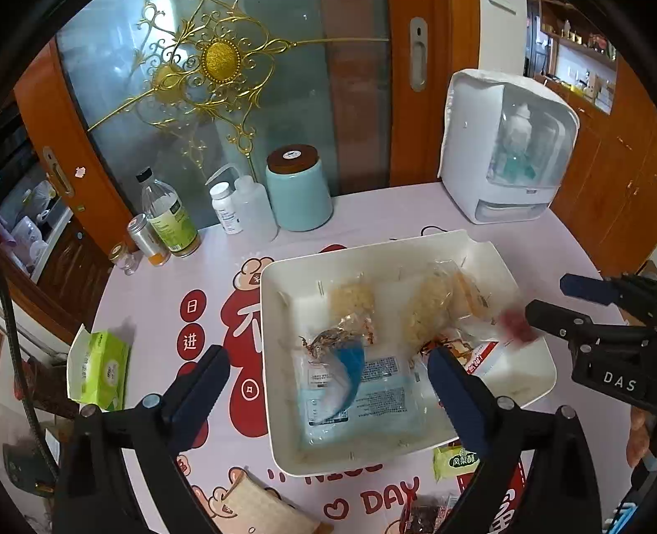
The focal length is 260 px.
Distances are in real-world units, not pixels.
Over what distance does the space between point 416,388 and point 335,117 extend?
0.478 m

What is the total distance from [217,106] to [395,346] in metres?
0.480

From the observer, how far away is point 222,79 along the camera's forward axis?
12.63 inches

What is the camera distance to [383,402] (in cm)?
24.5

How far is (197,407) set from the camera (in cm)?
7.2

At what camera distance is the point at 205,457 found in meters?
0.236

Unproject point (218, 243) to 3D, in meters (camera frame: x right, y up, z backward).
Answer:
(-0.220, 0.049, -0.478)

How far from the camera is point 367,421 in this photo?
23.2 cm

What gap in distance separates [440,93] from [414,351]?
1.585 ft

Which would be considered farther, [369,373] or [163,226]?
[163,226]

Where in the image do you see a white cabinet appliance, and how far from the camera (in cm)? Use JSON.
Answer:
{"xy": [510, 150], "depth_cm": 33.1}

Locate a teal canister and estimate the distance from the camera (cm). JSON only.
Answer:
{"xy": [299, 187], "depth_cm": 39.6}

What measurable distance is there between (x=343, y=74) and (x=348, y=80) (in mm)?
15

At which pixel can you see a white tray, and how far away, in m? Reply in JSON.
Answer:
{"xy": [266, 329], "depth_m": 0.267}

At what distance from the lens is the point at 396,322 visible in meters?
0.329

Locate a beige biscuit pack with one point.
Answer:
[261, 512]

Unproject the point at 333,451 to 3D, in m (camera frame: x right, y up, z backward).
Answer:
(0.006, -0.198, -0.223)

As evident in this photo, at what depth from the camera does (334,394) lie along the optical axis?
9.72 inches

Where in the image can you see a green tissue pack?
(99, 371)

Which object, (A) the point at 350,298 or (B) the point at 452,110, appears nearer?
(A) the point at 350,298

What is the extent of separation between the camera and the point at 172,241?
423 mm

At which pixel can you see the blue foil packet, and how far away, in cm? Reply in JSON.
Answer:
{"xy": [346, 368], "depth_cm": 24.9}

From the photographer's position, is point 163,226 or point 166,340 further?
point 163,226
